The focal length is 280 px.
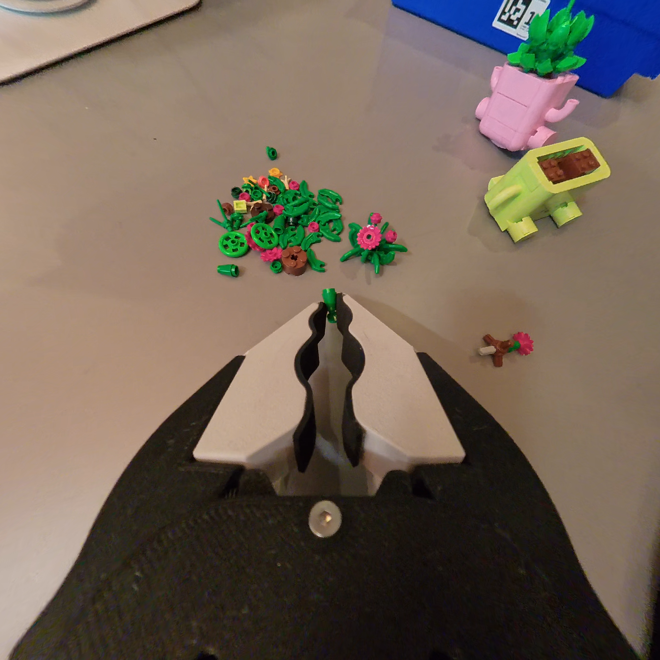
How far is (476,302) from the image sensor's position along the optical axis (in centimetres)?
19.3

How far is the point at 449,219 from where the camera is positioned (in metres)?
0.216

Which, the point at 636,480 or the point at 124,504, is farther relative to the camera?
the point at 636,480

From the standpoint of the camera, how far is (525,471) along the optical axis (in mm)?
62

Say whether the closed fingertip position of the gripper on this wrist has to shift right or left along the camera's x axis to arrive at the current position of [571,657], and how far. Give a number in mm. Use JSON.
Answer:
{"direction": "right", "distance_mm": 32}

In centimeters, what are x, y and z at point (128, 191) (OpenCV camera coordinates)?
(-13.5, -9.3, 18.5)

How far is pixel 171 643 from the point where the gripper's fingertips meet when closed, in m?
0.130

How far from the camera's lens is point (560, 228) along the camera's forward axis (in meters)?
0.229

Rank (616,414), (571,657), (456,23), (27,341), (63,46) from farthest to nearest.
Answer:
(456,23) → (63,46) → (616,414) → (27,341) → (571,657)

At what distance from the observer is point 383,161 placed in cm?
22.8

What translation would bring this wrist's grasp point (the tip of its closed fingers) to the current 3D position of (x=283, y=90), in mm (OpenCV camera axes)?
(-41, -195, 90)

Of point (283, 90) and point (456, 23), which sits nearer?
point (283, 90)

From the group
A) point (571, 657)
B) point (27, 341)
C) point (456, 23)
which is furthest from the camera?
point (456, 23)

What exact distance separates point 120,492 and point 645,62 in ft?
1.662

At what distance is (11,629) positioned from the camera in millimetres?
108

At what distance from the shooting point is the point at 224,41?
10.03 inches

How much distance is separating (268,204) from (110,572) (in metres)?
0.194

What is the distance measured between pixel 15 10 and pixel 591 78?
0.539 meters

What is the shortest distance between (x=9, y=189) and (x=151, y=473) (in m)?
0.232

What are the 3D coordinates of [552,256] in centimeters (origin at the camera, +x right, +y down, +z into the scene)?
(17.4, -5.7, 21.6)

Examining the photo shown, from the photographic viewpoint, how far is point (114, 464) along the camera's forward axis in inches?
5.19

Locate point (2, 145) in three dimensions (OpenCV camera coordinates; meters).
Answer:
(-0.218, -0.123, 0.184)

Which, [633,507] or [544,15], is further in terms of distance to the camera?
[544,15]

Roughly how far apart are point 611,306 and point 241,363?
0.879ft

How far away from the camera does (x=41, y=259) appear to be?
16.1 cm

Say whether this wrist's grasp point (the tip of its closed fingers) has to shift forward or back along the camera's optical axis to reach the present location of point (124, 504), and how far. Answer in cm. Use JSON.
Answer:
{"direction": "back", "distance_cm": 9.7}

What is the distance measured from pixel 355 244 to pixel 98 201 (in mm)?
170
